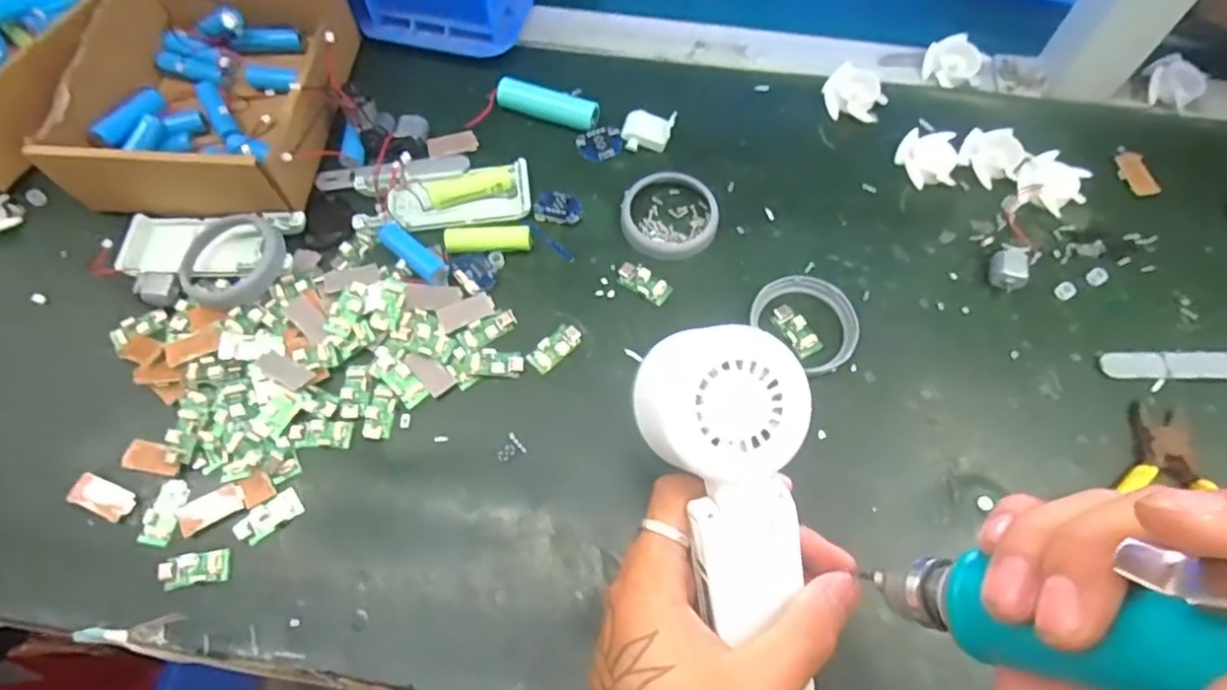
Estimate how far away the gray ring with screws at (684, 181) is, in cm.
41.4
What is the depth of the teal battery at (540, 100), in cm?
45.1
